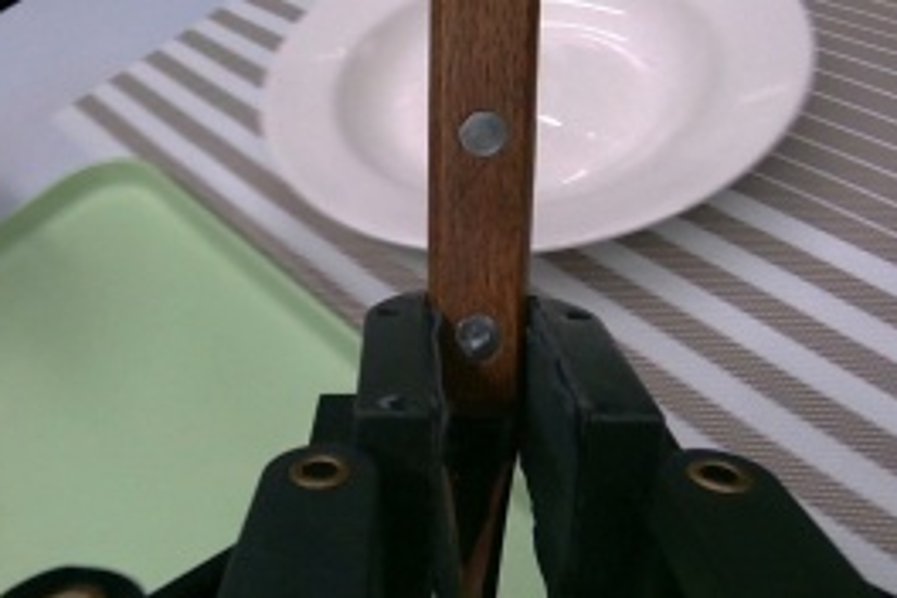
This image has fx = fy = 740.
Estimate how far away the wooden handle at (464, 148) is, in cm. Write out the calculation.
True size ≈ 1.1 cm
Opposite edges: (428, 148), (530, 150)
Size in the image = √((530 − 428)² + (150 − 148)²) = 102 px
Depth = focal length × true size / size in the image = 740 × 1.1 / 102 = 8.0 cm
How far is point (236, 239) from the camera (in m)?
0.29
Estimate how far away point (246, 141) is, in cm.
34.5
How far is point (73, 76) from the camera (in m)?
0.41
